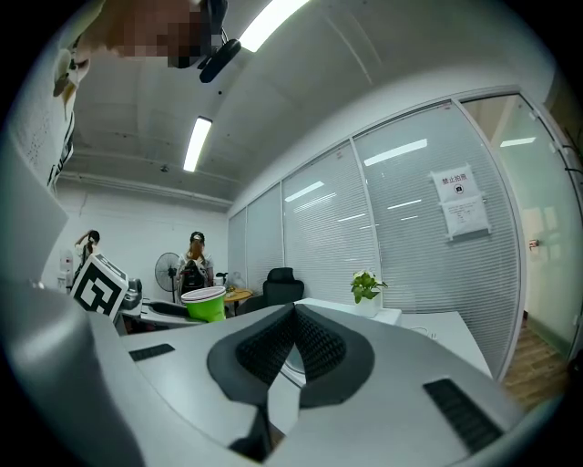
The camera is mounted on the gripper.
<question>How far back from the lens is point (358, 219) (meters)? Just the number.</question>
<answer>1.1</answer>
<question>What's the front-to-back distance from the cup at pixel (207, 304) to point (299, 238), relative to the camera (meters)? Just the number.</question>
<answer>1.5</answer>
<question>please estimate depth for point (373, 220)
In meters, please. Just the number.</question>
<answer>1.0</answer>
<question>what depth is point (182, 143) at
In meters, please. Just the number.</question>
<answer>2.3</answer>
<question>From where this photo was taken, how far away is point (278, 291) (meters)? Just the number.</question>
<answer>1.5</answer>
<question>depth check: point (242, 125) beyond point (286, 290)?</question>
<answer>Yep</answer>
